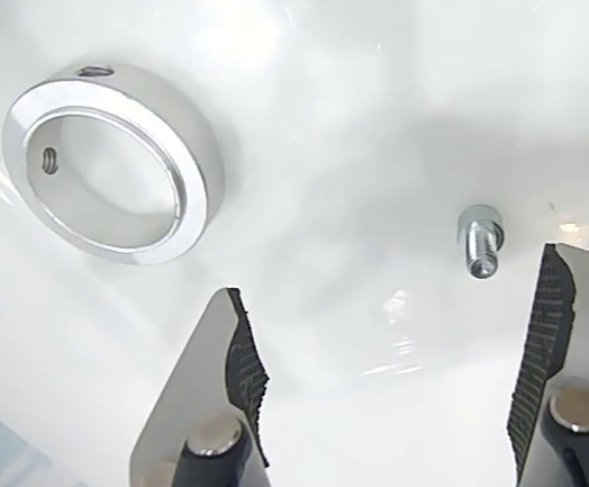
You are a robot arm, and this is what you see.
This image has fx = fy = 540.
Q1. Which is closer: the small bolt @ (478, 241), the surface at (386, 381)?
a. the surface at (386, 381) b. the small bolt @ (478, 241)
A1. b. the small bolt @ (478, 241)

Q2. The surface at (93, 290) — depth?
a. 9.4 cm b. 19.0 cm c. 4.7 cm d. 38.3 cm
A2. b. 19.0 cm

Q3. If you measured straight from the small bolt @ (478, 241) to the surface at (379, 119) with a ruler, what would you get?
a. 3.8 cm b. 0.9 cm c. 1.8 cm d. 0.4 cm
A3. a. 3.8 cm

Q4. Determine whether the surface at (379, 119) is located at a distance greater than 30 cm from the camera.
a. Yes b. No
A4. b. No

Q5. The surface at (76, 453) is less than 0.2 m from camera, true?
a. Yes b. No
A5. b. No

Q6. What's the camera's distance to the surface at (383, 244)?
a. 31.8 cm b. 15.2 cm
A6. b. 15.2 cm

